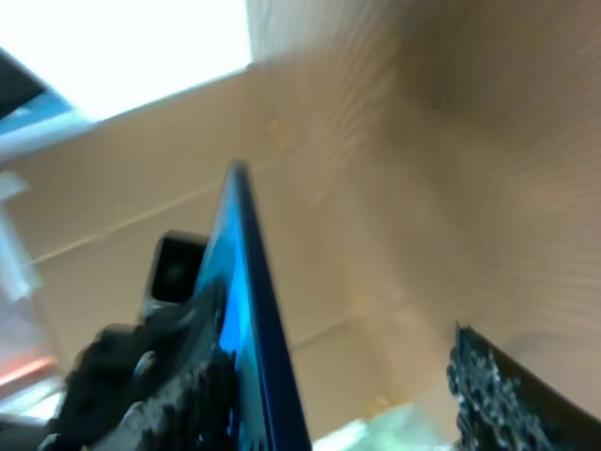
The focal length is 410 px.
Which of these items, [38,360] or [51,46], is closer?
[51,46]

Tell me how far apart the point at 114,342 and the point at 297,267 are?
70.3cm

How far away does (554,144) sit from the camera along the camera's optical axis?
0.166 metres

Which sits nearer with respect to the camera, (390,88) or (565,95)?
(565,95)

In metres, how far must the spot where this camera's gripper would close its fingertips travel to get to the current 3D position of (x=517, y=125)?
0.152

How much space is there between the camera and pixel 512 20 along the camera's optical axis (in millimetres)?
159

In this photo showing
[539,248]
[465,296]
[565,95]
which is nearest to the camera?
[565,95]

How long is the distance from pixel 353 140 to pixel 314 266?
493mm

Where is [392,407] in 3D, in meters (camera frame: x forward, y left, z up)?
(0.875, -0.203, -0.399)

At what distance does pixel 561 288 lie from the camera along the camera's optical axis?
0.200 metres

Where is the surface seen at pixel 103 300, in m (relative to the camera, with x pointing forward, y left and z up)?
(0.837, 0.391, -0.149)

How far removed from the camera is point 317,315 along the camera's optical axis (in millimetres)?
879

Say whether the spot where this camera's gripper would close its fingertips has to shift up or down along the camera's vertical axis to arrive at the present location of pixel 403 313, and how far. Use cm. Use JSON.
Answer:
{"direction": "down", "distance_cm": 8.1}

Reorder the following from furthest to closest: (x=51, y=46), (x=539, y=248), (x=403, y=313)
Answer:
1. (x=51, y=46)
2. (x=403, y=313)
3. (x=539, y=248)

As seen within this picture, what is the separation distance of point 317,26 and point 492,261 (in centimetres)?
27.3

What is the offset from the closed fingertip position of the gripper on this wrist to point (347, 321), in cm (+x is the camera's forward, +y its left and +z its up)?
(79.0, -9.8, -17.5)

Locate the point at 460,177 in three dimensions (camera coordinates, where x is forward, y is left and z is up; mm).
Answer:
(249, -101, 30)

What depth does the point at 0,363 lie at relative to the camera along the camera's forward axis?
812 millimetres

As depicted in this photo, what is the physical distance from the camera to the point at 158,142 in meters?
0.870

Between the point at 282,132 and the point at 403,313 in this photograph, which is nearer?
the point at 403,313

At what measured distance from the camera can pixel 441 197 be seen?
0.285 metres

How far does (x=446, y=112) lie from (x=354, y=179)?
0.811ft

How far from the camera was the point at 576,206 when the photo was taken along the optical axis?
0.167 m

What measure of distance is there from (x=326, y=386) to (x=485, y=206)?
72.7 centimetres

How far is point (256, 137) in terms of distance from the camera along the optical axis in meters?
0.891

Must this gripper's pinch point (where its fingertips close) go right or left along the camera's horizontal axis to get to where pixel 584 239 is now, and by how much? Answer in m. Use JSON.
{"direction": "right", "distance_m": 0.120}

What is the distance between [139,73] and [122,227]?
0.304 metres
